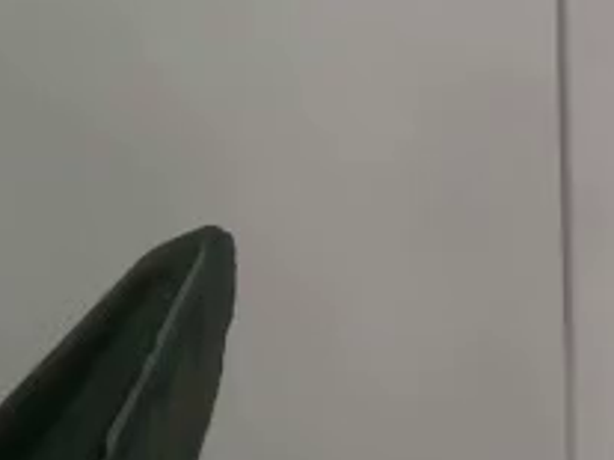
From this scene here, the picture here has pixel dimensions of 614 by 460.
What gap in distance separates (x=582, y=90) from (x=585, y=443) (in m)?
0.329

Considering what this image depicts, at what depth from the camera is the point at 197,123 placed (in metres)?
0.570

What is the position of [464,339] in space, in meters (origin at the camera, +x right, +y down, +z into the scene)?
(0.108, 0.075, 0.667)

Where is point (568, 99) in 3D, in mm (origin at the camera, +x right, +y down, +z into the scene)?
(145, -74, 536)

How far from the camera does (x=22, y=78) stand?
0.557 m

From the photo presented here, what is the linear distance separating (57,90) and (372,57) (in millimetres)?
166

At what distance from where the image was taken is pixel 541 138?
22.03 inches

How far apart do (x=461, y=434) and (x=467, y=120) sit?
0.275m

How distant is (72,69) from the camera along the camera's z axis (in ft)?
1.816

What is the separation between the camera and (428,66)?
0.537m

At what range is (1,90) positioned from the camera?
0.563m

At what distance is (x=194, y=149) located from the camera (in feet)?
1.899

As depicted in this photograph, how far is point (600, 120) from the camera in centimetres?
54.2

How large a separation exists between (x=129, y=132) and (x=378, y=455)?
1.034 ft

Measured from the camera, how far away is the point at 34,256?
2.059ft

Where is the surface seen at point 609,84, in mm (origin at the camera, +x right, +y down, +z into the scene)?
(167, -82, 526)

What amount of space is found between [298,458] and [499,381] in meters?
0.169
